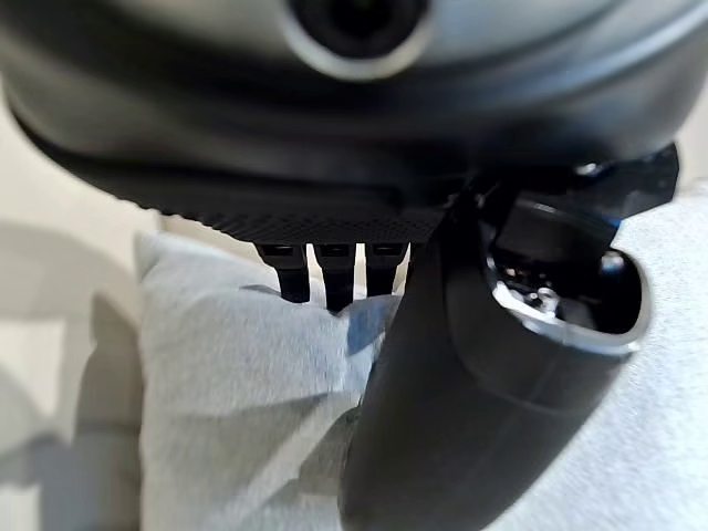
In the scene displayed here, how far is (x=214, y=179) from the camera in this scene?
6.1cm

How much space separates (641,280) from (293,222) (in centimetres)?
7.7

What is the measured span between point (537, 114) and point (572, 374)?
4.6 cm

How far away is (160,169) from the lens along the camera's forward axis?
0.060 metres

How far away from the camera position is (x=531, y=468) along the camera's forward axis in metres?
0.075

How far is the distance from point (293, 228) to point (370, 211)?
0.023m

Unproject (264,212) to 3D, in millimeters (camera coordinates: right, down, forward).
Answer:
(-22, -14, 70)

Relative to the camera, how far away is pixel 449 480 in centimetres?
8.0

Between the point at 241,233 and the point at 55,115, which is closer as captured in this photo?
the point at 55,115

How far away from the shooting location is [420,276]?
0.271 ft

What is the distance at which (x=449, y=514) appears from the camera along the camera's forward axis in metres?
0.087

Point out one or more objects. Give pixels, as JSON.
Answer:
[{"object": "fabric", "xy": [245, 366]}]

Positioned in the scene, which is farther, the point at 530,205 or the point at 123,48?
the point at 530,205

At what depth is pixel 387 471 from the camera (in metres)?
0.091

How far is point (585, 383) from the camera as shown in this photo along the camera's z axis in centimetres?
6.4

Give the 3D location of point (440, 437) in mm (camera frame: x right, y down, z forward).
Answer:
(16, 36, 76)

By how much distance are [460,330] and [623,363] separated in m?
0.029
